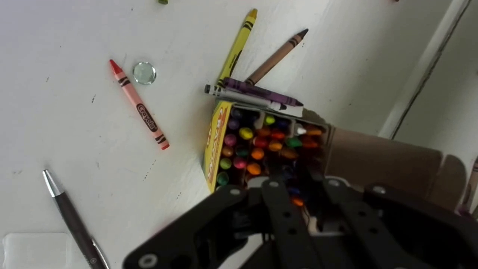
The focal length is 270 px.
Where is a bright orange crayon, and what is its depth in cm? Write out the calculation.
Location: (136, 102)
Endpoints: (109, 59), (166, 148)
Span in the image = sqrt((166 - 109)**2 + (148 - 59)**2) = 106 px
Real span ~ 9.2 cm
Depth = focal length * real span / span in the image = 270 * 9.2 / 106 = 23.4 cm
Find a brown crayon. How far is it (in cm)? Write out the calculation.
Location: (288, 47)
Endpoints: (249, 83), (306, 28)
Span in the image = sqrt((306 - 249)**2 + (83 - 28)**2) = 79 px
Real span ~ 8.1 cm
Depth = focal length * real span / span in the image = 270 * 8.1 / 79 = 27.7 cm
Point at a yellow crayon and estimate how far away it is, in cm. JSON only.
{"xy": [234, 53], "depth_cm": 25.8}
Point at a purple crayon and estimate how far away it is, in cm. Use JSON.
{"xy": [238, 86], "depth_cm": 25.7}
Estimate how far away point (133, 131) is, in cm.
25.6
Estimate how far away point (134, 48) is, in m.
0.242
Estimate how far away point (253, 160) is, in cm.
18.8
